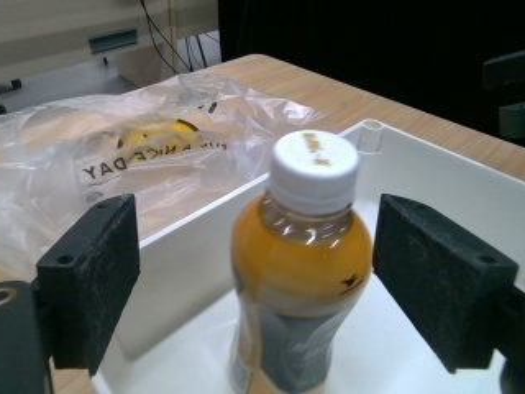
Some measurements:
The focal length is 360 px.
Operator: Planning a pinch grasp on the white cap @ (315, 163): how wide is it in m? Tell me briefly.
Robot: 0.027 metres wide.
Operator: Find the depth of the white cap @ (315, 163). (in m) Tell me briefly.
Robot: About 0.114 metres from the camera.
